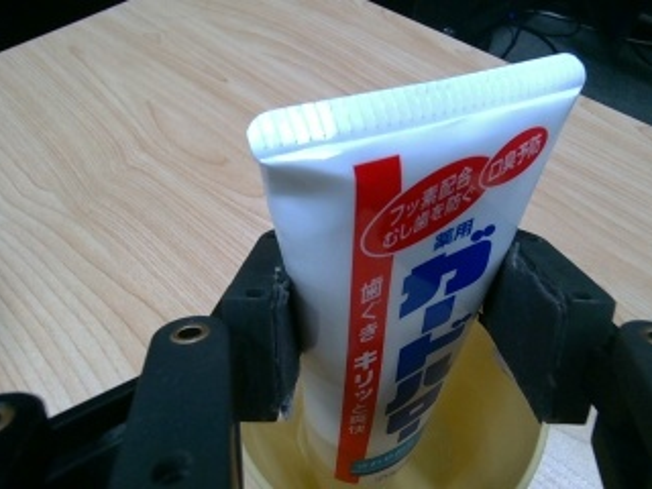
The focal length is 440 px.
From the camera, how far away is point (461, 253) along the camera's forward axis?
76 millimetres

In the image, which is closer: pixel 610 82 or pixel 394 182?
pixel 394 182

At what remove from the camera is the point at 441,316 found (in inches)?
3.33

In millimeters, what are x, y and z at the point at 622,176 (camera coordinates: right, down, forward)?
(200, -46, 282)

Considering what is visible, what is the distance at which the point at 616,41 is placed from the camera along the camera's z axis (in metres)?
1.218

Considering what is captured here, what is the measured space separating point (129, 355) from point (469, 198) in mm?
212

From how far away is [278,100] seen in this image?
0.346 m

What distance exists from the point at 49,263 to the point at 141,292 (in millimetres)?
62

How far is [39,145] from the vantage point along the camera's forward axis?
329 mm

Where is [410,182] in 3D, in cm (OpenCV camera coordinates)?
(1.2, -0.9, 6.1)

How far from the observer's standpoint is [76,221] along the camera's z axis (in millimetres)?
285

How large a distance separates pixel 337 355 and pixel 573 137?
301 mm

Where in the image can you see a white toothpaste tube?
(410, 296)

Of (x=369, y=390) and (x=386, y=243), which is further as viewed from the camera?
(x=369, y=390)

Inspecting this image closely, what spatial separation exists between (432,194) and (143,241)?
242mm

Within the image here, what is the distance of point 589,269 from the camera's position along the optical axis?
0.793 ft

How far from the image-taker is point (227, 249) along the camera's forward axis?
265mm

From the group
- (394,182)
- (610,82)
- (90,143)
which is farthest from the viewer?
(610,82)
